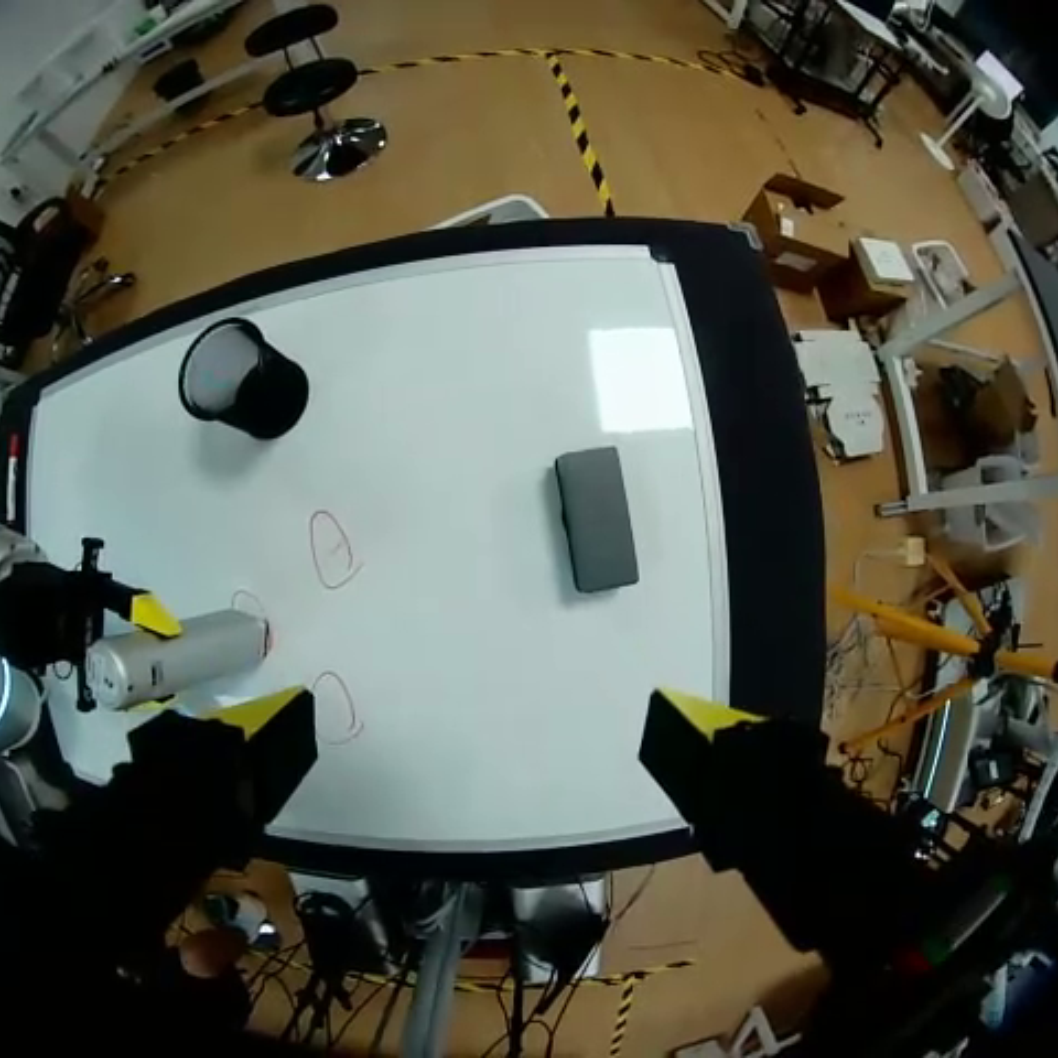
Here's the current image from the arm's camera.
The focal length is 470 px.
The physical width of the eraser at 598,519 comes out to 5.3 cm.
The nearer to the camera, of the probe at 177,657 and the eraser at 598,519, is the probe.
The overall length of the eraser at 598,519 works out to 10.9 cm.
